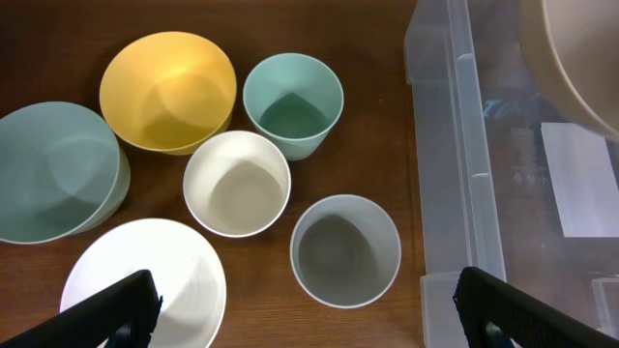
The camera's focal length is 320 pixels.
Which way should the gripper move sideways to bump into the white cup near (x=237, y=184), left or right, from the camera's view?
left
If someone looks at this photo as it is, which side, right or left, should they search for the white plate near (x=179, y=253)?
left
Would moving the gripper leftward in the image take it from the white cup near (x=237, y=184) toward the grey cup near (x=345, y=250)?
no
